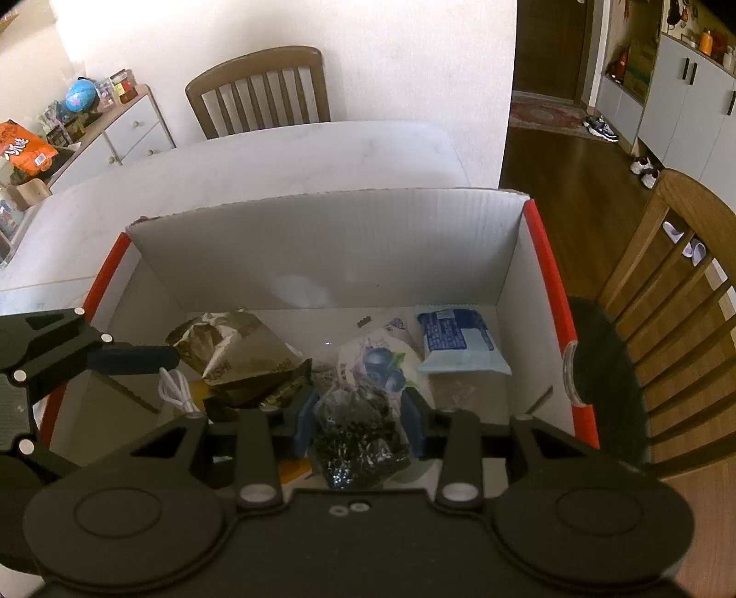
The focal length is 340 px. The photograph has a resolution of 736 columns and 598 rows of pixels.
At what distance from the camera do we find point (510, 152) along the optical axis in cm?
167.3

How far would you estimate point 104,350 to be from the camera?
0.470 feet

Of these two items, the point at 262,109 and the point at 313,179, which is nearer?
the point at 313,179

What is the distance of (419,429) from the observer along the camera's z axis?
0.329 ft

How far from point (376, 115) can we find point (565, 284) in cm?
94.5

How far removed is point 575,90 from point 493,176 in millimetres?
1924

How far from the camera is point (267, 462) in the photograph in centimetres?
6.7

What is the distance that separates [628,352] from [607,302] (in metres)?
0.116

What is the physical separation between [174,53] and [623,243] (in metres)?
2.022

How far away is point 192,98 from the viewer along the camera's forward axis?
33.42 inches

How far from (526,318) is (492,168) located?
1.223 meters

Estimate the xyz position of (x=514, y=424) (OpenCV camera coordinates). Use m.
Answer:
(0.042, 0.030, 0.085)

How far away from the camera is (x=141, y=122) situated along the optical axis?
0.924 meters

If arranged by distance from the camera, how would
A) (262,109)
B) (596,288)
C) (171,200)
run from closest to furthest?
(171,200), (262,109), (596,288)

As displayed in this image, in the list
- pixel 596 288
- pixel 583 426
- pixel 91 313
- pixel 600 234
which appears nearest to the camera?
pixel 583 426

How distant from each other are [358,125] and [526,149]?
1723 millimetres

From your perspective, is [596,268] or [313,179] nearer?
[313,179]

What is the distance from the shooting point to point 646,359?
47.5 centimetres

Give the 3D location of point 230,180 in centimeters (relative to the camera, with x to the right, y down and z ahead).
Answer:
(-17.6, -18.1, 41.3)

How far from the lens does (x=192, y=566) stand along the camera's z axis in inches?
1.39

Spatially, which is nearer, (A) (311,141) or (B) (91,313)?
(B) (91,313)

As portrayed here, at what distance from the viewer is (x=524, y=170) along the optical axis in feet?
5.145

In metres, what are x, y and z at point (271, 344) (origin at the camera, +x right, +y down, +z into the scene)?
(-0.059, 0.019, 0.219)
